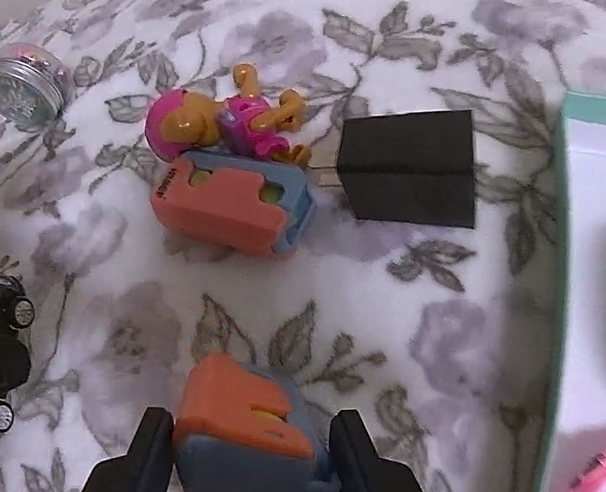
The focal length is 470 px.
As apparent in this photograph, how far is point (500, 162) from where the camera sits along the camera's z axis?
0.640 feet

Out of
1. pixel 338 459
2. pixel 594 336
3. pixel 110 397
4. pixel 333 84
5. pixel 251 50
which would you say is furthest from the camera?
pixel 251 50

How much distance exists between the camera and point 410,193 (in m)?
0.172

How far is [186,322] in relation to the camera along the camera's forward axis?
0.196m

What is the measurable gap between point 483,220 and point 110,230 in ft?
0.597

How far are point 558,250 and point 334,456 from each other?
0.397 ft

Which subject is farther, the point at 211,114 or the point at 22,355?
the point at 211,114

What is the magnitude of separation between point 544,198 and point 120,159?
0.227 metres

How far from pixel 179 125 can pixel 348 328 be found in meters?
0.118

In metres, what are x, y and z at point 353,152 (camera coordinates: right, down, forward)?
(0.019, -0.034, 0.170)

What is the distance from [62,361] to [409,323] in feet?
0.533

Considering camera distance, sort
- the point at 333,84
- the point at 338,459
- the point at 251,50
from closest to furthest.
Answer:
the point at 338,459 → the point at 333,84 → the point at 251,50

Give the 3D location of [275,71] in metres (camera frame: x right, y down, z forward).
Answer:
(-0.014, -0.101, 0.260)

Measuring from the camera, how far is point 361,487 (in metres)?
0.087

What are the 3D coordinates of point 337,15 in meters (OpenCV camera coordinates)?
(0.025, -0.143, 0.267)

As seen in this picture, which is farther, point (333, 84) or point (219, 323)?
point (333, 84)

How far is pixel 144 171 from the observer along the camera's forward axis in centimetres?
24.1

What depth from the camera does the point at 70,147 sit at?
0.940 ft

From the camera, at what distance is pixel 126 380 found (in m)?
0.190

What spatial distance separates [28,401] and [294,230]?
157 mm

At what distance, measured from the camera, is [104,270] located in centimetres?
22.3

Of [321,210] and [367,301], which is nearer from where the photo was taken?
[367,301]

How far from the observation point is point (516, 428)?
0.143m
